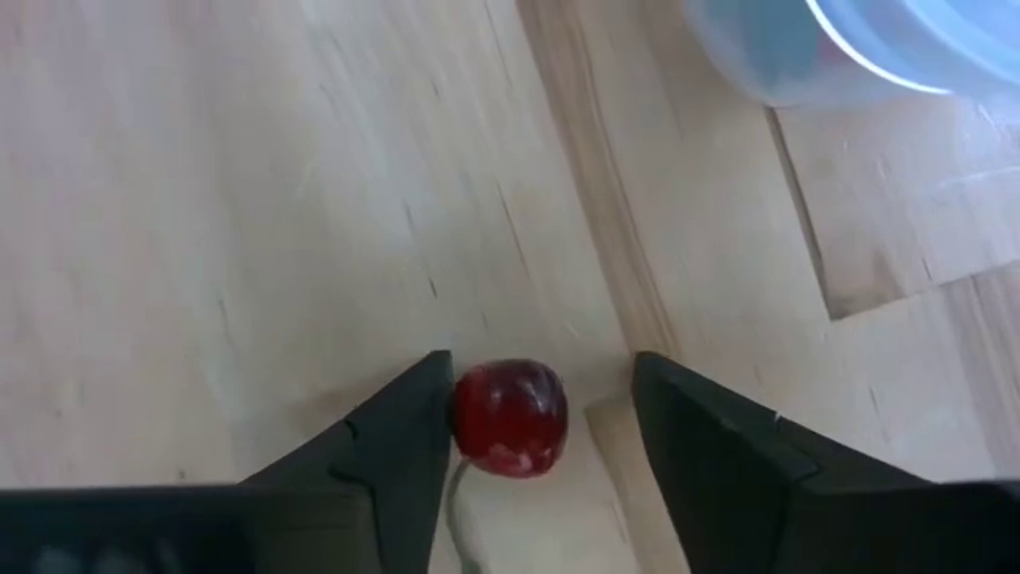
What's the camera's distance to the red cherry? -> 9.6 centimeters
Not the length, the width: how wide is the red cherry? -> 2.2 centimeters
